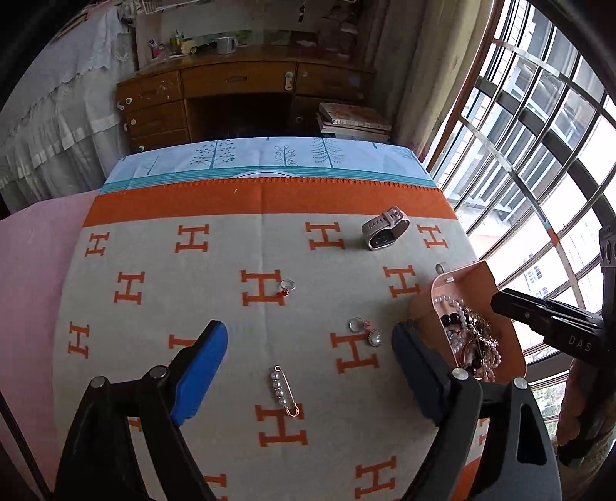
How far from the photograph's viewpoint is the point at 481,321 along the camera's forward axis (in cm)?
25.5

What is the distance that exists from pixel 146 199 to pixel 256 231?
20.2 centimetres

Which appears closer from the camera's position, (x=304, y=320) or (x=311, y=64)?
(x=304, y=320)

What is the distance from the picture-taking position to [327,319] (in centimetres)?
24.8

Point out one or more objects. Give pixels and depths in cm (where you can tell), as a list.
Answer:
- pearl pin (284, 390): 20.5 cm
- watch (385, 228)

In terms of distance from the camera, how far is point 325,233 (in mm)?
308

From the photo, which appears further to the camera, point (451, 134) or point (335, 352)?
point (451, 134)

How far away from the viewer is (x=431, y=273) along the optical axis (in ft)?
0.969

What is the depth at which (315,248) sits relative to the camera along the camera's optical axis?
29.4cm

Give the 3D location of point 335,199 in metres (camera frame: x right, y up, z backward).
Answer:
(0.042, 0.093, -0.343)

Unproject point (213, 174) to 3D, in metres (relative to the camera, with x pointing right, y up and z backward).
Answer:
(-0.154, 0.143, -0.350)

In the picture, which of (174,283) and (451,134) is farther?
(451,134)

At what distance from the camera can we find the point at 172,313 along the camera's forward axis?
0.748 feet

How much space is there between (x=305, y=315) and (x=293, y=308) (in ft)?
0.049

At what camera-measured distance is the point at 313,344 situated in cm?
23.3

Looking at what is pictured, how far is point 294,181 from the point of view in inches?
13.92

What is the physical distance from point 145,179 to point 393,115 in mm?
896

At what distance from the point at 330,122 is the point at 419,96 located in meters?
0.320
